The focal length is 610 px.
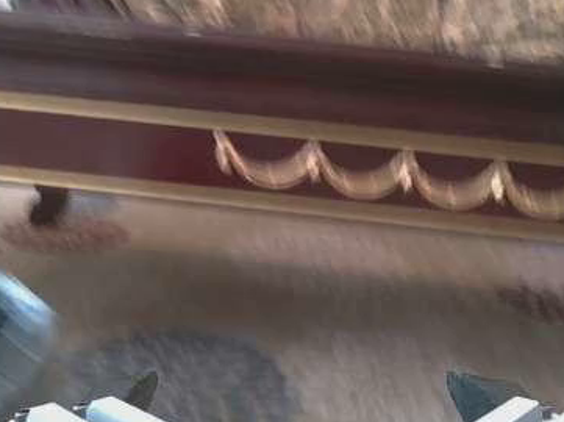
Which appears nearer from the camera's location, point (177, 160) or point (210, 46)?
point (210, 46)

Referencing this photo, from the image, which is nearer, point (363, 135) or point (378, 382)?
point (363, 135)

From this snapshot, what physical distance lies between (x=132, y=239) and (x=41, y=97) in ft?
2.685

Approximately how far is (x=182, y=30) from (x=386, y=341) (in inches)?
26.95

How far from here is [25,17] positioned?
681 millimetres

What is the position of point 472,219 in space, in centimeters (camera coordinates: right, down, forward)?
(23.1, 1.1, 74.7)

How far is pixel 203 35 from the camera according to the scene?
0.670m

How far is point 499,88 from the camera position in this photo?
0.680 m

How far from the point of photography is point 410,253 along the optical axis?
5.292 feet

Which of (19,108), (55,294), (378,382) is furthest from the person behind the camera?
(55,294)

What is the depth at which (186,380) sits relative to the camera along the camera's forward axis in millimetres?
924

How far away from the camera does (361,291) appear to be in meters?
1.327

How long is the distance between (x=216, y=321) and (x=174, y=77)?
0.546m

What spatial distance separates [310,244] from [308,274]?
0.214m

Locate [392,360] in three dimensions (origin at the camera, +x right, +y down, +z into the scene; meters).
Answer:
(0.191, 0.257, 1.046)

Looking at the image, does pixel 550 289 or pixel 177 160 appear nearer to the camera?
pixel 177 160

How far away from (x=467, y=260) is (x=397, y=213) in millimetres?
923

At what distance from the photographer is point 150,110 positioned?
72.8cm

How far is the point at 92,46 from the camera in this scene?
690 millimetres

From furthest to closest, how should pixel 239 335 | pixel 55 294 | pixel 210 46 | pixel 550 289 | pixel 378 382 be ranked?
pixel 550 289, pixel 55 294, pixel 239 335, pixel 378 382, pixel 210 46

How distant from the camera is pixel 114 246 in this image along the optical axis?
57.34 inches

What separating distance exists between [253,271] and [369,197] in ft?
2.257

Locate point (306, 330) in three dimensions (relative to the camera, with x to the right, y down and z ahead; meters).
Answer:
(0.046, 0.221, 1.124)
